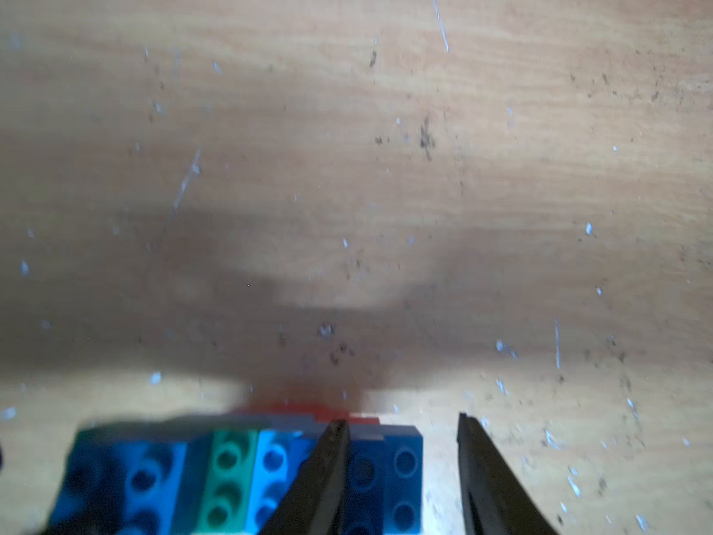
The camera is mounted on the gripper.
[request] left or right of the gripper, the green brick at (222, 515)?
[reply] left
[request] To aim the TCP right at the green brick, is that up or down in the image?
[reply] down
[request] The green brick is how far from the camera in cm?
[reply] 10.0
